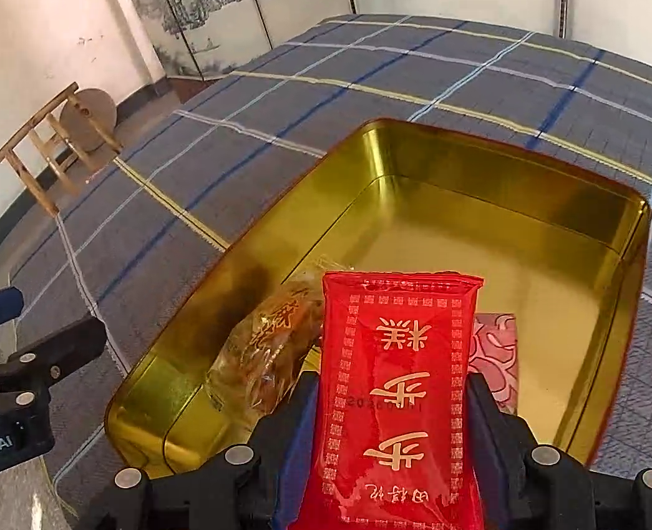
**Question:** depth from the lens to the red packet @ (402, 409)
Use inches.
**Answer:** 4.1 inches.

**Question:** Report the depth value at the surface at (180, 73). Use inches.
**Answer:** 65.9 inches.

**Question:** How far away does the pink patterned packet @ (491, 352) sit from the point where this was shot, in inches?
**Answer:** 5.6 inches.

